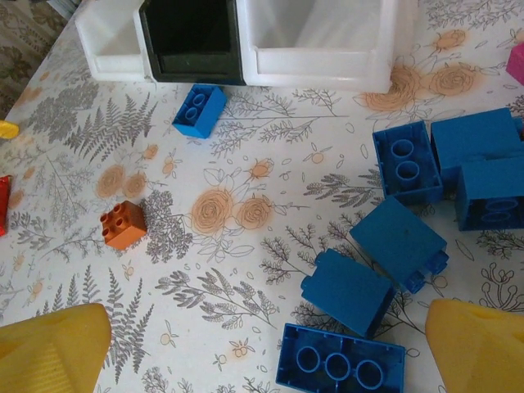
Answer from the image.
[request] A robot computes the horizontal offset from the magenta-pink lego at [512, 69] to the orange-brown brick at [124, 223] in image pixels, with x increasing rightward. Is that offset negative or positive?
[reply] negative
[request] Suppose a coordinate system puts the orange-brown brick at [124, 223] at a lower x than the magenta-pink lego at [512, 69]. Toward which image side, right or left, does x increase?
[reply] right
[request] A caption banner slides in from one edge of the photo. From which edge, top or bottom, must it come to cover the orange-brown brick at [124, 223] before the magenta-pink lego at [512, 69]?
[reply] bottom
